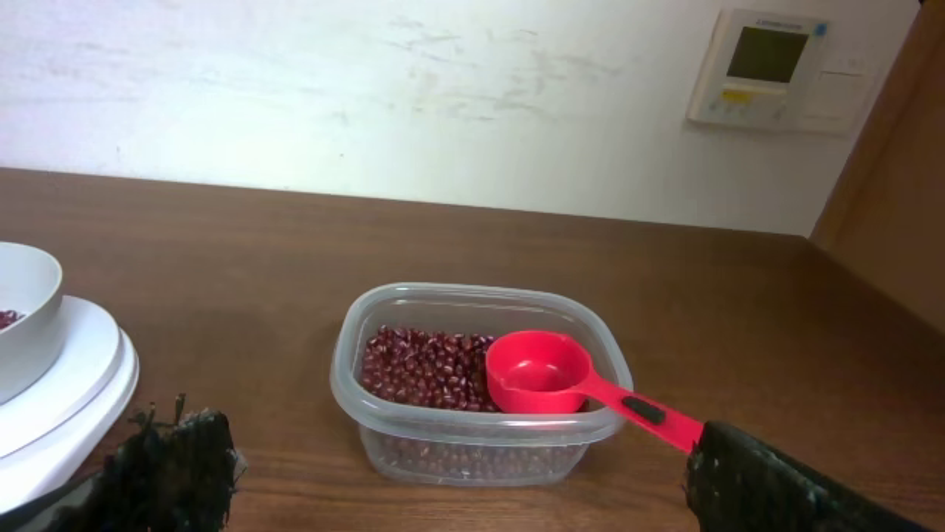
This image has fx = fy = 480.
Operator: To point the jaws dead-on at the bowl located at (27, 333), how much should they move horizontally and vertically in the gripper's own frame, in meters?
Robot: You'd move 0.216 m left and 0.055 m down.
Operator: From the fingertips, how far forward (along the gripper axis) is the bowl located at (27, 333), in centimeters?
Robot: 12.3 cm along the approach axis.
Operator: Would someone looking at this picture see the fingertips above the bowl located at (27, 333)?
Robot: No.
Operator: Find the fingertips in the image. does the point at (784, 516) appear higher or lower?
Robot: In the image, the point at (784, 516) appears lower than the fingertips.
